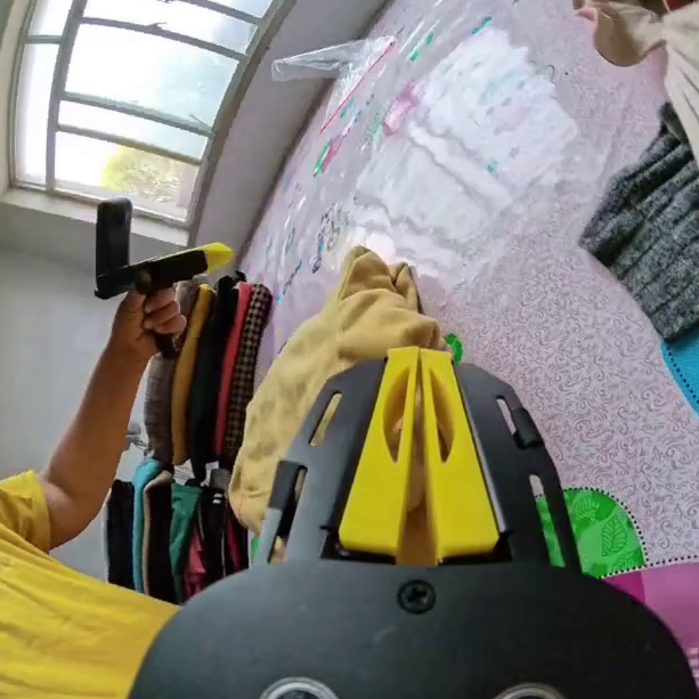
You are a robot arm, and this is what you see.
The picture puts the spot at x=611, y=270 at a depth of 6.8 inches.
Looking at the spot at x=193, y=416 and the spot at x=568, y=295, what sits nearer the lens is the spot at x=568, y=295.
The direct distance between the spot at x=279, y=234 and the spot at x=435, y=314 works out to 43.3 inches.
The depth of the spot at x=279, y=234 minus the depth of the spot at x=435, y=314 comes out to 36.6 inches.
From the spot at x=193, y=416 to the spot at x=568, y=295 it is 41.1 inches.
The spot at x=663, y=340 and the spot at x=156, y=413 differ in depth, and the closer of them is the spot at x=663, y=340.
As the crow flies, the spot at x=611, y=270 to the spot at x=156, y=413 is 45.7 inches.
